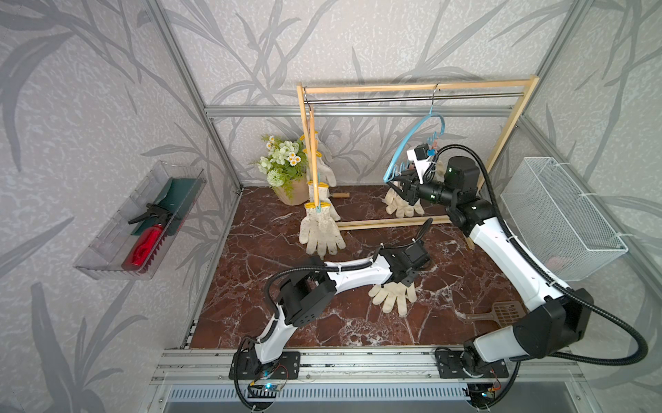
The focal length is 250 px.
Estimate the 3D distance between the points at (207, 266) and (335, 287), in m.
0.742
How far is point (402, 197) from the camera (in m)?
0.678
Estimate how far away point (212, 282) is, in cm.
92.6
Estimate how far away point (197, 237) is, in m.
0.947
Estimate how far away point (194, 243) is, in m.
0.942
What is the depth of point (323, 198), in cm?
80.0
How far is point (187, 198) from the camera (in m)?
0.693
